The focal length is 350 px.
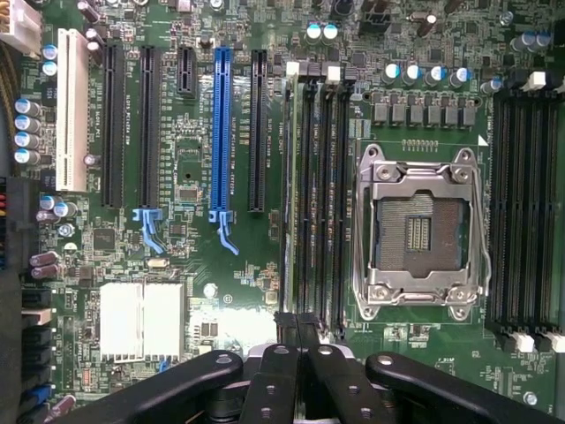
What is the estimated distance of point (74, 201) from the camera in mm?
198

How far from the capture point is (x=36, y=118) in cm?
19.6

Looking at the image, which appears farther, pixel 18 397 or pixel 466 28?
pixel 466 28

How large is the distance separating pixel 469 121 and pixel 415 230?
71 mm

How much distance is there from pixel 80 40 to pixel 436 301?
248 millimetres

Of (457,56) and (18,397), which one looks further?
(457,56)

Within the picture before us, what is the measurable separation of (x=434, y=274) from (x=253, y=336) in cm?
11.2

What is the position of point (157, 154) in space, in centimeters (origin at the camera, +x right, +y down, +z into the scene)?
(-7.2, -3.6, 20.0)

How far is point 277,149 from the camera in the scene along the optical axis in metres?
0.202

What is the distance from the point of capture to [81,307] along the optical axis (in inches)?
7.87

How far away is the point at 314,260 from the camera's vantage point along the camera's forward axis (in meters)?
0.202

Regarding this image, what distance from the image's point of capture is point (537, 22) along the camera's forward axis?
0.682ft

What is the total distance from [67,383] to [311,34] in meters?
0.245

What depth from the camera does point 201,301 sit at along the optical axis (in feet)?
0.664

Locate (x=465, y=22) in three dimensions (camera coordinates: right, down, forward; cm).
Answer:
(11.0, -11.5, 20.5)

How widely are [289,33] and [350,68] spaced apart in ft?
0.150

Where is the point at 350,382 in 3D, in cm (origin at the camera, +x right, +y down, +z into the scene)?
(1.8, 4.2, 8.8)

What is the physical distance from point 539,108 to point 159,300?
0.813ft

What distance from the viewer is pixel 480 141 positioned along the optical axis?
20.7cm

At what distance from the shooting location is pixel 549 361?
0.696 feet
